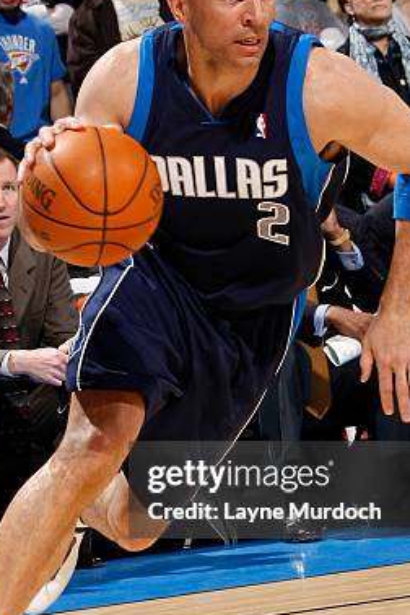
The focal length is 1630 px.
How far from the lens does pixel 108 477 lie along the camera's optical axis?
159 inches

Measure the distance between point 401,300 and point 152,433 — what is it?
0.78 m

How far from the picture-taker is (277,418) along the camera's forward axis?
7.76m

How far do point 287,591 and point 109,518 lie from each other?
1.74 meters

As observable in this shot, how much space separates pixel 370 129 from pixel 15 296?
10.3 feet

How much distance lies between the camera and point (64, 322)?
716 cm

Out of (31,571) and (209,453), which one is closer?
(31,571)

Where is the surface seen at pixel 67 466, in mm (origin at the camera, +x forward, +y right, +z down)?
(4012, -340, 392)

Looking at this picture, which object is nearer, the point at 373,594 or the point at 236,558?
the point at 373,594

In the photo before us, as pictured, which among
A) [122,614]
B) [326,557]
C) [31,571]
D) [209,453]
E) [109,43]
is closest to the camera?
[31,571]

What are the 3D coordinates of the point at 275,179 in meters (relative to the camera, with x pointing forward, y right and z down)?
(4.31, 0.19, -0.34)

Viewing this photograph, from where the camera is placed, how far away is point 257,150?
14.0ft

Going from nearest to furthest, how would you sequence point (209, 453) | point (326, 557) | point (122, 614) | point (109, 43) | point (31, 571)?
point (31, 571), point (209, 453), point (122, 614), point (326, 557), point (109, 43)

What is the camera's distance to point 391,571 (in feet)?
21.6

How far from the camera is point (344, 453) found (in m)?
8.01

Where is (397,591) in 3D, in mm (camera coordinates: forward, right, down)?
(6064, 720, 1061)

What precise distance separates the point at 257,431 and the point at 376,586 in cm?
174

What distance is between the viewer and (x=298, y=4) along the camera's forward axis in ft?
30.4

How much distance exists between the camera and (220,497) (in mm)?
7929

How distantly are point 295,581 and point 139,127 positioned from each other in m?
2.78

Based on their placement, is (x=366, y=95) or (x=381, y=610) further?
(x=381, y=610)

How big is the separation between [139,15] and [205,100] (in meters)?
5.04

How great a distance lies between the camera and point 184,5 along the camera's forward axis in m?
4.31
